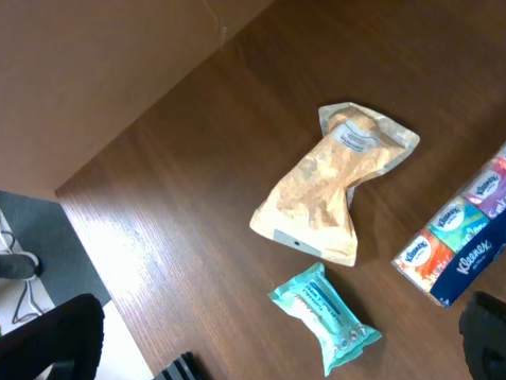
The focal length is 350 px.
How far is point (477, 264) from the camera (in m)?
0.36
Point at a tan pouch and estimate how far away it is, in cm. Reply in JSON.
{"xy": [300, 218], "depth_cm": 44.1}
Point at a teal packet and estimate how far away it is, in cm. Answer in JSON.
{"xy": [308, 297], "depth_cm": 40.7}
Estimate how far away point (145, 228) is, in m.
0.52
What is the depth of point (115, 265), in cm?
51.7
